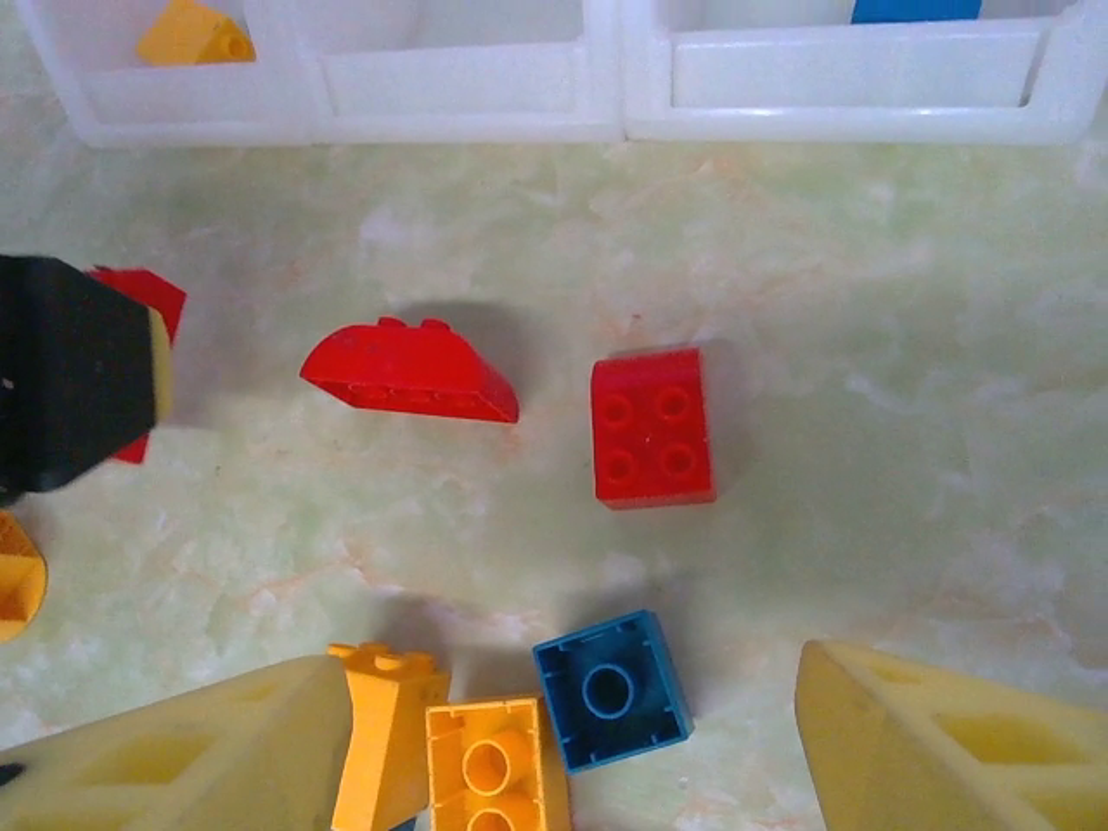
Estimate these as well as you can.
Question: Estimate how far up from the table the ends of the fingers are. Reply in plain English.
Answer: I'd estimate 10.4 cm.

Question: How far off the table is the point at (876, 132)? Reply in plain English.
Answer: It's 2.9 cm up.

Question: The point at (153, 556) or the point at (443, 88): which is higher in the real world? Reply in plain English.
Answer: The point at (443, 88) is higher.

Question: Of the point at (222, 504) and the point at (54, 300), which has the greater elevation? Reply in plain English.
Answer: It's the point at (54, 300).

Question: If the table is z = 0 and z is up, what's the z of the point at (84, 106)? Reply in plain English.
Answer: Its height is 4.0 cm.

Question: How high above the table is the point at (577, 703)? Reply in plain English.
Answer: Its height is 1.7 cm.

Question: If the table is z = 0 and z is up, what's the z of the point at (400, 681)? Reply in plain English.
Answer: It's 3.0 cm up.

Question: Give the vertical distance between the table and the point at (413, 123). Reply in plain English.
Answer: Its height is 3.3 cm.

